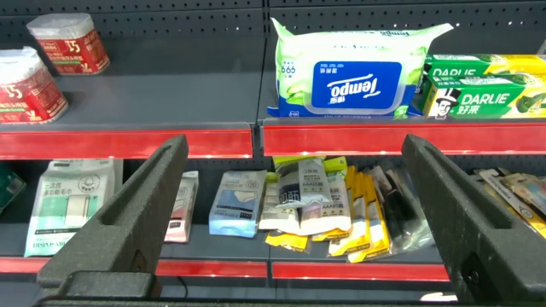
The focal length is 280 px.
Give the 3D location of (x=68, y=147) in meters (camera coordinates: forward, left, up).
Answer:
(0.388, 0.278, 0.005)

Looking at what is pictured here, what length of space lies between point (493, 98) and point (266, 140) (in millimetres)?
270

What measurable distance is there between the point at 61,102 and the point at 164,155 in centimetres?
39.0

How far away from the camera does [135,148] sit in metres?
0.377

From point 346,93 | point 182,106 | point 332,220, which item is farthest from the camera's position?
point 332,220

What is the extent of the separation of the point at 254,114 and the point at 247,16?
27.4 cm

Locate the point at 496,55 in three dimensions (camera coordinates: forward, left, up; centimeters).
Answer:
(37.4, -29.8, 12.7)

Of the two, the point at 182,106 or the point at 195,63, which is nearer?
the point at 182,106

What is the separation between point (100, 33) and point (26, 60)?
0.865ft

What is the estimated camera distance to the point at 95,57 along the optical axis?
1.536 ft

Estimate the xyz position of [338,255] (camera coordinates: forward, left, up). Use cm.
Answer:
(64.1, -15.2, -23.6)

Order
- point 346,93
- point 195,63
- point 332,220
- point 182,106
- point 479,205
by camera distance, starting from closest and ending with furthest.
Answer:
point 479,205
point 346,93
point 182,106
point 195,63
point 332,220

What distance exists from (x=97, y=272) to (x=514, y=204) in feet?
2.965

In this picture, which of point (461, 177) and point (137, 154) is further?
point (137, 154)

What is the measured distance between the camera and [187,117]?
1.239ft

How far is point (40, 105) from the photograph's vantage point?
37.5 cm

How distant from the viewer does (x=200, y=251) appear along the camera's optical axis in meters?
0.670

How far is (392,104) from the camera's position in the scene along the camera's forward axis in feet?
1.044

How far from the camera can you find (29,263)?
0.693 m

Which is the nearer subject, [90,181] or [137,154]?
[137,154]

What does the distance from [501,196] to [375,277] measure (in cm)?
38.6

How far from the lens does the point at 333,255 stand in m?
0.642

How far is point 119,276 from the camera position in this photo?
0.207ft
